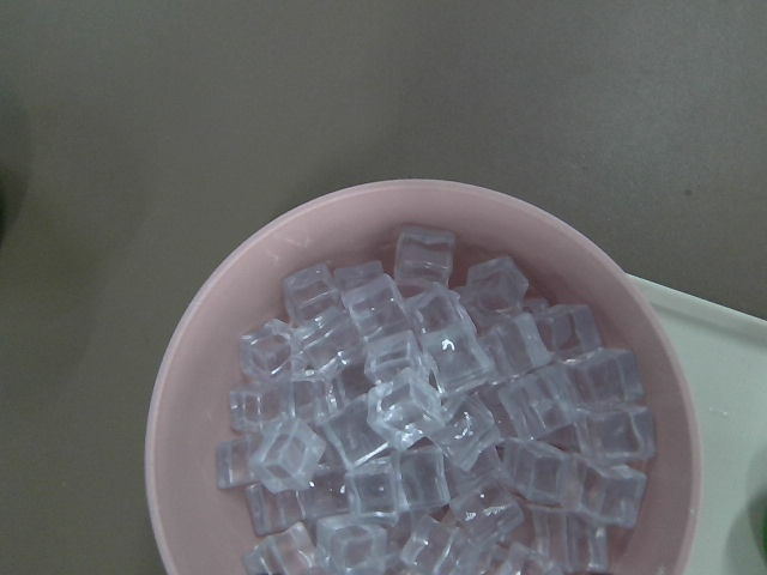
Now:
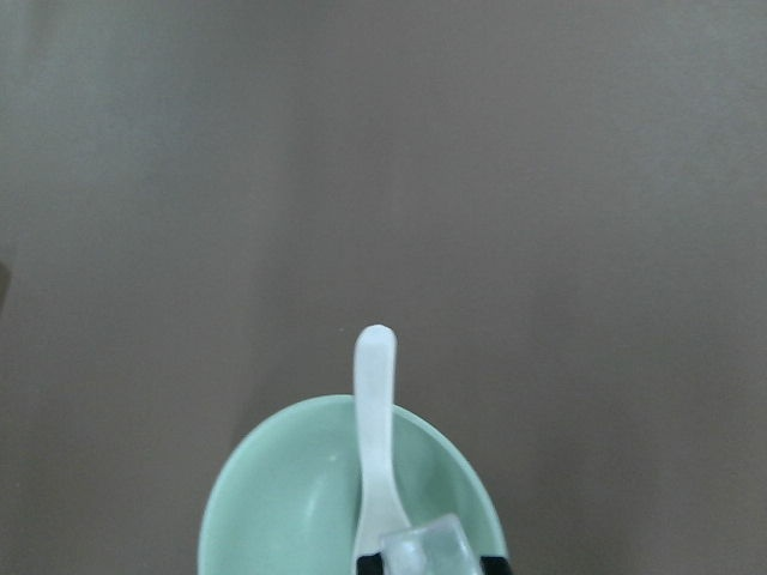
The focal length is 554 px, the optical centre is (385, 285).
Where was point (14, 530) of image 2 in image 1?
out of view
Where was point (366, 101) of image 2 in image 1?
out of view
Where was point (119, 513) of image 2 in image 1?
out of view
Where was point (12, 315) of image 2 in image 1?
out of view
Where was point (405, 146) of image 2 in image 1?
out of view
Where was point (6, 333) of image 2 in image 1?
out of view
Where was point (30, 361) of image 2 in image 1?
out of view
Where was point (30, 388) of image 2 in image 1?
out of view
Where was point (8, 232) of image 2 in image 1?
out of view
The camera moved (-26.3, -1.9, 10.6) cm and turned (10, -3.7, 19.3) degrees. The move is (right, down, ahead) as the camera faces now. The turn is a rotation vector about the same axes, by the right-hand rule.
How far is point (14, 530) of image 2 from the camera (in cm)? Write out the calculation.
Match in image 1: out of view, so can't triangulate
Depth by eye ≈ 32.6 cm
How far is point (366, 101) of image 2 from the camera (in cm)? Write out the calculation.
Match in image 1: out of view, so can't triangulate
Depth by eye ≈ 33.6 cm
